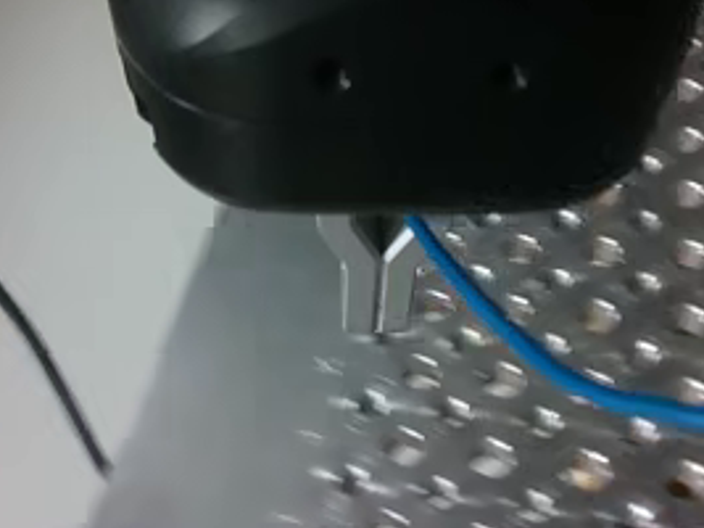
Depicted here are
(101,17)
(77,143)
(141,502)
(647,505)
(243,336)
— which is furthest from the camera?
(101,17)

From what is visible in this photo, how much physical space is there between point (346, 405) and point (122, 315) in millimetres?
79

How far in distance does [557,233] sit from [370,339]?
0.058 metres

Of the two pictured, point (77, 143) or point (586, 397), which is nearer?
point (586, 397)

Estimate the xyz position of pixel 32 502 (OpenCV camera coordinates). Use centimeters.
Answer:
(-8.2, 6.2, 20.3)

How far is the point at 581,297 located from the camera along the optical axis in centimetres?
20.3

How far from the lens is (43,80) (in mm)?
317

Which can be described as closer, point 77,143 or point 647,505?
point 647,505

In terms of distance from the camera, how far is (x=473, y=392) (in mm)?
193

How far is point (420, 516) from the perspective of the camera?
0.580 feet

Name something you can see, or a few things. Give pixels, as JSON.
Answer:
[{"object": "blue cable", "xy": [576, 384]}]

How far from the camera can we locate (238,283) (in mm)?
228

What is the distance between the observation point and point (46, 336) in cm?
23.7

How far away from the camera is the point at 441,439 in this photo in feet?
0.613

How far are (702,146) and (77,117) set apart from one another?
8.38 inches

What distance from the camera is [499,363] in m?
0.196

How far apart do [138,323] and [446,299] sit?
0.090 m

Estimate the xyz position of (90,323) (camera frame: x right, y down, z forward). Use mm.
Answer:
(-78, 18, 236)
